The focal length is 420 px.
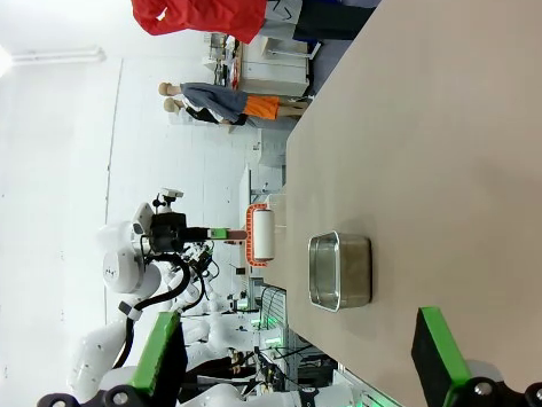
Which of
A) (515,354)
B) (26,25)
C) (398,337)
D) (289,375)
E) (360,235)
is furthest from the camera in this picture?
(26,25)

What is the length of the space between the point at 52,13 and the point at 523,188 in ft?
18.17

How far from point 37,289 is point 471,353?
5.26 meters

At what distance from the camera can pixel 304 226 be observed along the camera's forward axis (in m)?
1.05

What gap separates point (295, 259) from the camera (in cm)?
114.5

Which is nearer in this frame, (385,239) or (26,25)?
(385,239)

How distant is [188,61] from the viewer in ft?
17.69

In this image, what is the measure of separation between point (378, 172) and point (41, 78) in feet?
18.54

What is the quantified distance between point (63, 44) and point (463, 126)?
5.75 m

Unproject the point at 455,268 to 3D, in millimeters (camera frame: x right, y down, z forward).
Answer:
(188, 67, 393)

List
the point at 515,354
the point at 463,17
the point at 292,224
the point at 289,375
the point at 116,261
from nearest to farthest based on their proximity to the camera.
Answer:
the point at 515,354 < the point at 463,17 < the point at 116,261 < the point at 292,224 < the point at 289,375

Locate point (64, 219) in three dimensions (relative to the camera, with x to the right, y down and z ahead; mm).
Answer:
(-2565, 187, 4738)

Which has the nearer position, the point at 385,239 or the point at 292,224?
the point at 385,239

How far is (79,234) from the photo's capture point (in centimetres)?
475.7

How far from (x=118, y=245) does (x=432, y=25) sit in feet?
2.51

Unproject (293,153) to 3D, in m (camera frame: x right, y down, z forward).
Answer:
(0.065, -0.145, 1.189)

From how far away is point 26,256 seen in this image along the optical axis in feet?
14.91

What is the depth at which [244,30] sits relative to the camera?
2309 millimetres

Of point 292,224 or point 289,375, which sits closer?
point 292,224

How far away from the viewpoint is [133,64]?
5.21 metres

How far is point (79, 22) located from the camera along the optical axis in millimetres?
4559

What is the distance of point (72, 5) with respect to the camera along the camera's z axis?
4.29 metres

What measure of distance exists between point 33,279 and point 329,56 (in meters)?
4.33
